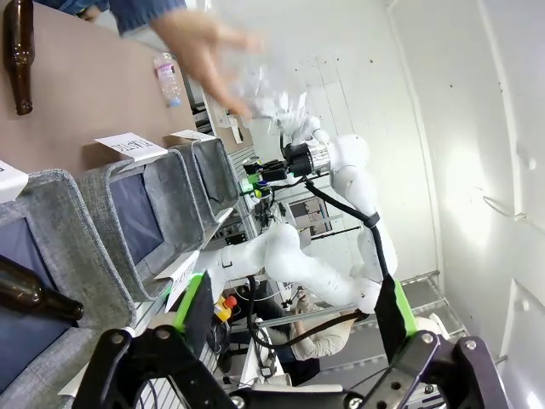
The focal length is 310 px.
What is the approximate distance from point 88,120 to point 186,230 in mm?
336

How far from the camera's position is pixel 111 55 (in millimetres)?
615

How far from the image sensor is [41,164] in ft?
1.237

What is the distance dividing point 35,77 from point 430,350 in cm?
61.8

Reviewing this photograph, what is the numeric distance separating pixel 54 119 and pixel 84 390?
20.67 inches

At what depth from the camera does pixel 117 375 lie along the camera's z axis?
0.082 meters

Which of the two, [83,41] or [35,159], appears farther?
[83,41]

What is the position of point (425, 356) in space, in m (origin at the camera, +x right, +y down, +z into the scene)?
(0.046, 0.043, 0.082)

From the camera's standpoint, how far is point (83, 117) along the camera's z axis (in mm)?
494

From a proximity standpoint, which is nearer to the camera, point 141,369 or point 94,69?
point 141,369

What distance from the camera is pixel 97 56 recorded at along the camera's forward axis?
55.4 cm

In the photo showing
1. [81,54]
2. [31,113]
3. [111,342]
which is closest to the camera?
[111,342]

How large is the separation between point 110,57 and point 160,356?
0.776 metres

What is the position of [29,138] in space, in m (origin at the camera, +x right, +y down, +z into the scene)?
(-0.386, -0.127, 0.353)

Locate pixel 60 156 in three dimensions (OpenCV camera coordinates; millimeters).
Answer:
(-368, -108, 422)

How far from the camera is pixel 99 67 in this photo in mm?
557

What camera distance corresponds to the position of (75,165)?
454 millimetres

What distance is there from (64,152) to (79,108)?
11.4cm

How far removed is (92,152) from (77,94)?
5.04 inches

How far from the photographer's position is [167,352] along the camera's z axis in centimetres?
9.4

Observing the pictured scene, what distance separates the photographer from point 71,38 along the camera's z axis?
461mm

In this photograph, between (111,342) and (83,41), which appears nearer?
(111,342)

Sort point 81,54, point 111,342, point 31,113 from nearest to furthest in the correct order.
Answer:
point 111,342, point 31,113, point 81,54
